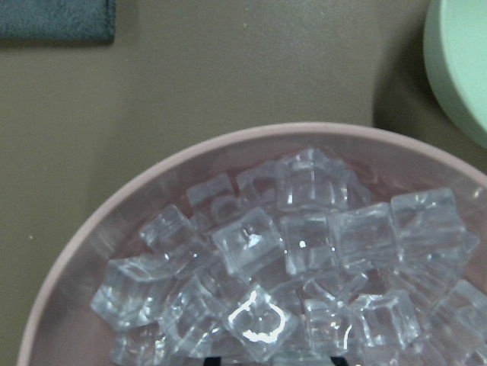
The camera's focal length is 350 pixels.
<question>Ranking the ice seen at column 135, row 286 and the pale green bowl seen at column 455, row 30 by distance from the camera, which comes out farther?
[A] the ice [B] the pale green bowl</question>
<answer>[B] the pale green bowl</answer>
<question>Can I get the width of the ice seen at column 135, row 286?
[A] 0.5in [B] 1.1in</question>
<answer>[B] 1.1in</answer>
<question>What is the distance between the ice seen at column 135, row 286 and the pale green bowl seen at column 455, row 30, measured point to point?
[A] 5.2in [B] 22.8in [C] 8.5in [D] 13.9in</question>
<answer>[C] 8.5in</answer>
